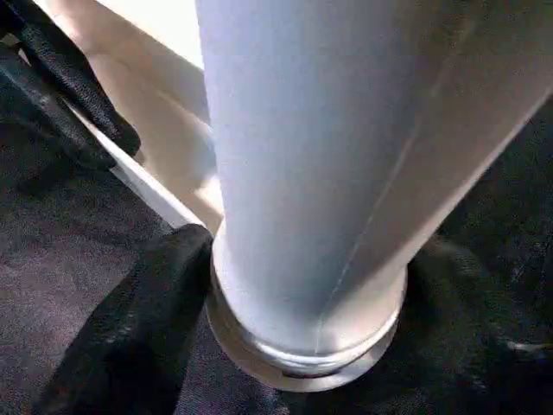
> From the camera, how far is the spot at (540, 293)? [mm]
It's 181 millimeters away.
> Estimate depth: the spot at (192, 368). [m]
I'd estimate 0.155 meters.
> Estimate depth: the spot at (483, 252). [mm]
It's 194 millimeters away.
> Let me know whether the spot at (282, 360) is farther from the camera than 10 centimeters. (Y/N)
N
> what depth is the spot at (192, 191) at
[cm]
About 19.9 centimeters.
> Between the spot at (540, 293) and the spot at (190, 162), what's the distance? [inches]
Best guess: 8.3 inches.
